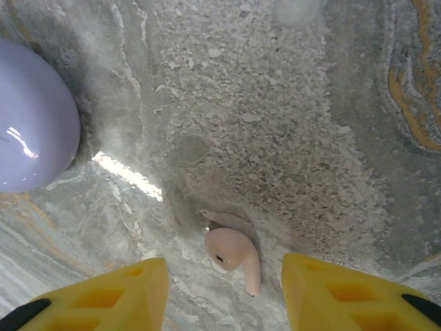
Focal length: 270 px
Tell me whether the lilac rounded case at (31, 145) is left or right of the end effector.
left
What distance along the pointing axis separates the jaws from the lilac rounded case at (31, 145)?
6 mm
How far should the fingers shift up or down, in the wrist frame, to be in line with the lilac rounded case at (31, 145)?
up: 43 mm
